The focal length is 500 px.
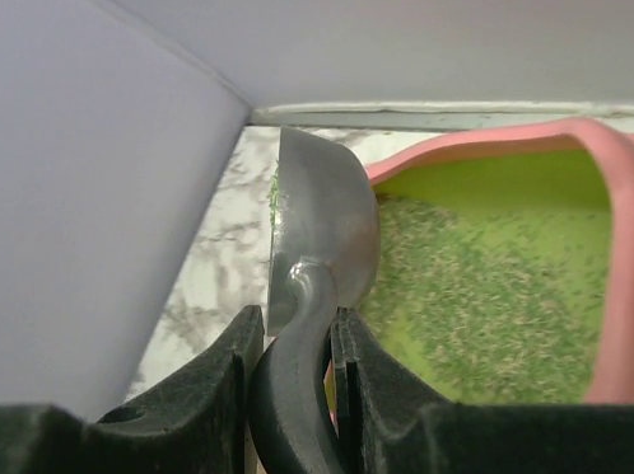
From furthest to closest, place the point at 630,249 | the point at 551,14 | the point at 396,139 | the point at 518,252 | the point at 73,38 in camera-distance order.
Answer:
the point at 73,38
the point at 396,139
the point at 518,252
the point at 551,14
the point at 630,249

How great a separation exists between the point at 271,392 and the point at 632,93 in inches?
18.66

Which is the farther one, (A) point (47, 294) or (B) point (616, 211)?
(A) point (47, 294)

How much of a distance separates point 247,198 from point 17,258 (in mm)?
353

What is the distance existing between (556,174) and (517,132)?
0.330ft

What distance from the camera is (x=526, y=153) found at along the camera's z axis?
405 millimetres

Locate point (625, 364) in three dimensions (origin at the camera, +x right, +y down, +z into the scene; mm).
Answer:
(160, 66, 253)

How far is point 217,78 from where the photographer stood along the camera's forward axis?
873mm

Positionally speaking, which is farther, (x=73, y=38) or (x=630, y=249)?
(x=73, y=38)

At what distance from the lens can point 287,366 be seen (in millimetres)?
108

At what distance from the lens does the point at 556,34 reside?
417 millimetres

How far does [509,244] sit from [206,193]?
0.593 m

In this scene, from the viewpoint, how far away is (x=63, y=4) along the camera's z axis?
71.7cm

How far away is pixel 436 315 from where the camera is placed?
49.0 centimetres

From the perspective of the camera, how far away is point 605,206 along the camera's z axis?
41.6 centimetres

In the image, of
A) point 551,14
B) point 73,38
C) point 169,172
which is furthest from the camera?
point 169,172

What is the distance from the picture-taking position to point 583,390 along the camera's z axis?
14.83 inches

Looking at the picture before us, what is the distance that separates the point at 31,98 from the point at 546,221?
692mm

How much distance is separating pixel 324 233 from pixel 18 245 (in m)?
0.724

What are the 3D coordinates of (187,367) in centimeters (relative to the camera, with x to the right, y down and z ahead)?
(-2.5, 2.5, 9.6)

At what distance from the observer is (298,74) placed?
28.48 inches

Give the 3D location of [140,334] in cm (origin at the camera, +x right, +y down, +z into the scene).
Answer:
(-31.3, 17.4, 88.4)

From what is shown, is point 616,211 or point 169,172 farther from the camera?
point 169,172
